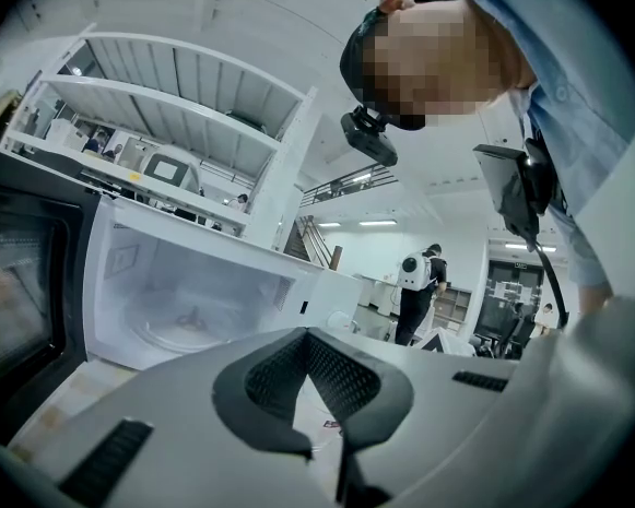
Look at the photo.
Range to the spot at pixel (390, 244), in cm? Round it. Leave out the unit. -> 419
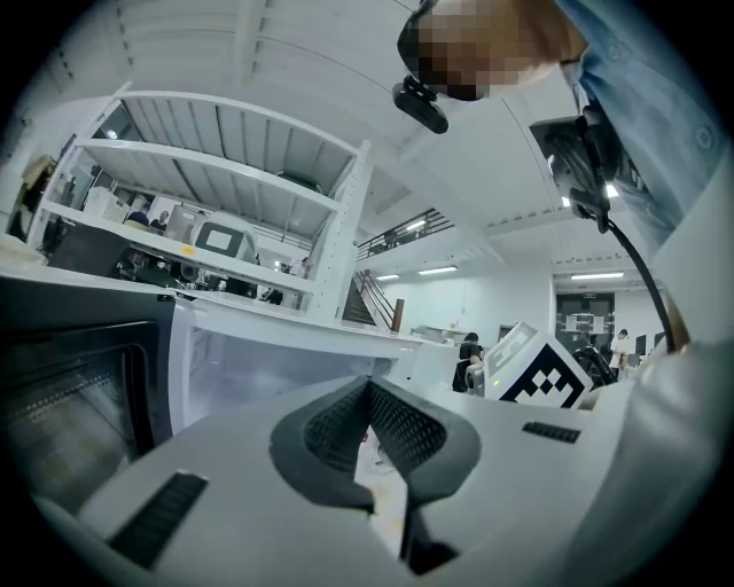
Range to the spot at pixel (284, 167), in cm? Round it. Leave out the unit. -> 106
